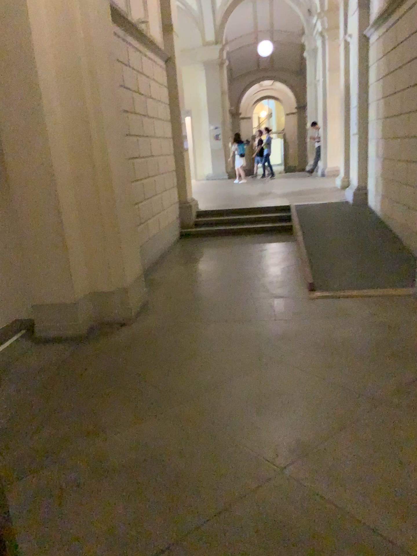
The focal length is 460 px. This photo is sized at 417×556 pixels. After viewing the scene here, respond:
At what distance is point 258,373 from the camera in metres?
3.13

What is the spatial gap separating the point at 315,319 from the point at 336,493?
2087mm

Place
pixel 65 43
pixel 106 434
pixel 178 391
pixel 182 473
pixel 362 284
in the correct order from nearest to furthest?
pixel 182 473 < pixel 106 434 < pixel 178 391 < pixel 65 43 < pixel 362 284

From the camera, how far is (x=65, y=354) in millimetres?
3705

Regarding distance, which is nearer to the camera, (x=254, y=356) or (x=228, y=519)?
(x=228, y=519)

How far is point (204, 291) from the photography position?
4.97 meters

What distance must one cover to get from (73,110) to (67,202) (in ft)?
2.42

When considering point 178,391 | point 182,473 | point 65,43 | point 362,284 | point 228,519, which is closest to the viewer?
point 228,519

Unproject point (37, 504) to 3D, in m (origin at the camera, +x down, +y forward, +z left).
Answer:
(1.05, 2.08, 0.77)

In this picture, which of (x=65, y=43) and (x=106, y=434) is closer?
(x=106, y=434)

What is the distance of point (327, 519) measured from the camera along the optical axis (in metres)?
1.88

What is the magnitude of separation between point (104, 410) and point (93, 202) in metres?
1.90

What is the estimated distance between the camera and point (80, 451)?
7.98 feet

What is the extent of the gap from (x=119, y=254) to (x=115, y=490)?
2.40m

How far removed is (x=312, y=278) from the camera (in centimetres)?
493

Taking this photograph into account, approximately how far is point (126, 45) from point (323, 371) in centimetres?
354

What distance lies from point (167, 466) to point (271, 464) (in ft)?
1.67

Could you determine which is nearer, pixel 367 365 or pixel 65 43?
pixel 367 365

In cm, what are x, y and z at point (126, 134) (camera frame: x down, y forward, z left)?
(-133, 447, 79)

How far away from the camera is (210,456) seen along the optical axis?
233cm

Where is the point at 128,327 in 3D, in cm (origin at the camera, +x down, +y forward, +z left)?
(50, 414, 71)

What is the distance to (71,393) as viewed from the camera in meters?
3.07

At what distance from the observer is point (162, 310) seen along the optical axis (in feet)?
14.8
